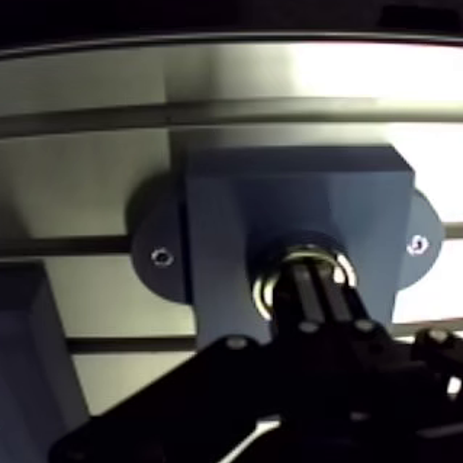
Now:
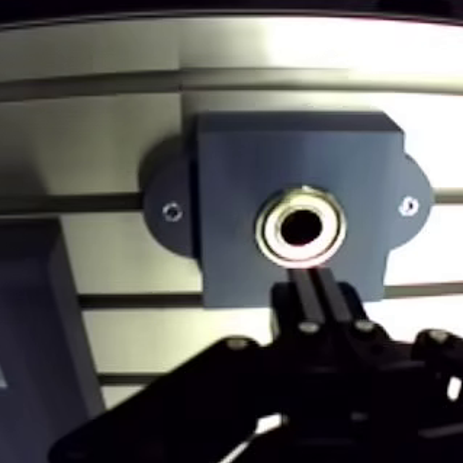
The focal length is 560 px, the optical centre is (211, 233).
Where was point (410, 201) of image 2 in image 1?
[418, 239]
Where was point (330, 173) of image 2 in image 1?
[332, 216]
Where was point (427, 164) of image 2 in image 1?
[436, 198]
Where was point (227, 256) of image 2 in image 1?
[222, 305]
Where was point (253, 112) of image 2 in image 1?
[247, 149]
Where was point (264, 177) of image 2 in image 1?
[261, 223]
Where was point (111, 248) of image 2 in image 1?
[99, 292]
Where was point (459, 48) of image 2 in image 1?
out of view
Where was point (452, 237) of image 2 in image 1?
out of view
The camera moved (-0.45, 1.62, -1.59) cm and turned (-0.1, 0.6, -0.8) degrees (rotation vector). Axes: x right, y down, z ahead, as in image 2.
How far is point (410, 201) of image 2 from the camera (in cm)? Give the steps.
Match in image 1: (418, 239)
Lens distortion: too large to triangulate
Depth by eye: about 21.8 cm
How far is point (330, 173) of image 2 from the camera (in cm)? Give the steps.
Match in image 1: (332, 216)
Lens distortion: small
Without the rotation = (332, 216) rotated by (0.1, -0.6, 0.8) degrees = (326, 217)
Shift in y = 217 - 173 = 44 px
Pixels from centre = 217 - 233 = -16 px
Depth = (focal length * move down - pixels from centre * move ahead) / shift = (560 * 1.62 - (-16) * (-1.59)) / 44 = (907.2 - 25.44) / 44 = 881.76 / 44 = 20.0 cm
